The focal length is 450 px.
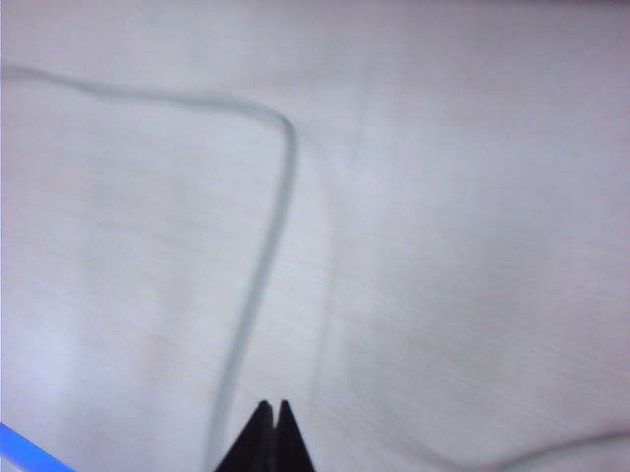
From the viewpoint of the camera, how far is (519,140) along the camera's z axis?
17.5 cm

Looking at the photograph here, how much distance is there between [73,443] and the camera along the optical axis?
30.7 cm

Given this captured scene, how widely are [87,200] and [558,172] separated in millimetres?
258

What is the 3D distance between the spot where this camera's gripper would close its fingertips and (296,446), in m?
0.02

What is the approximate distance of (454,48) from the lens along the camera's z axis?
7.21 inches

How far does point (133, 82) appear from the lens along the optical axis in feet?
0.84

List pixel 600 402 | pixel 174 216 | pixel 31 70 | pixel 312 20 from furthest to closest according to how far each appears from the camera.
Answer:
pixel 31 70, pixel 174 216, pixel 312 20, pixel 600 402

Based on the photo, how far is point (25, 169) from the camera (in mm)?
301

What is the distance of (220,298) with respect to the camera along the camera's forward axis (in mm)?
241

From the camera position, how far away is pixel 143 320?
0.876ft

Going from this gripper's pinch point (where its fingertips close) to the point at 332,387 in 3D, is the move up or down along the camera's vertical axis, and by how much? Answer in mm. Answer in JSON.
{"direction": "down", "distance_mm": 37}

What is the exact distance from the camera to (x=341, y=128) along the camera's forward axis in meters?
0.21

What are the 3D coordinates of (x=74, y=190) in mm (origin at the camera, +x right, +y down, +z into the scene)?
(-154, -28, 282)

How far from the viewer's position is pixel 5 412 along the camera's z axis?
33.9cm

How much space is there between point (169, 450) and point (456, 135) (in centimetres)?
23.9

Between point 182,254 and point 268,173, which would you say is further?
point 182,254

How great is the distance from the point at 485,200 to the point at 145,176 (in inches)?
7.26

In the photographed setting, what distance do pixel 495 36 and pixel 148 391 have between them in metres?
0.26

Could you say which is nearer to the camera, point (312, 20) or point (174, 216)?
point (312, 20)

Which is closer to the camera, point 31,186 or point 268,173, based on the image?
point 268,173

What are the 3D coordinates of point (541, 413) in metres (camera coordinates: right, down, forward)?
(0.088, 0.071, 0.178)

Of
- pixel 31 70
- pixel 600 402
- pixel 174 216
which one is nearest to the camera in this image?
pixel 600 402

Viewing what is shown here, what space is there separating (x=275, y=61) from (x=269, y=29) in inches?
0.63

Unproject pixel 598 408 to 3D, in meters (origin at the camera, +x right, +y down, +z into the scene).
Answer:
(0.105, 0.066, 0.170)

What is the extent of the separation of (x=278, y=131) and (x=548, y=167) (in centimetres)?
12.1

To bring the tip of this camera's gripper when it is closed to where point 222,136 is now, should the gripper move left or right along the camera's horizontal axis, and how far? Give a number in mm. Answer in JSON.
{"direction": "left", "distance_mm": 42}

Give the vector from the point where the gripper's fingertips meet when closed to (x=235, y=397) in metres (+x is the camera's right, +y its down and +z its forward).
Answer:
(-0.037, 0.051, 0.147)
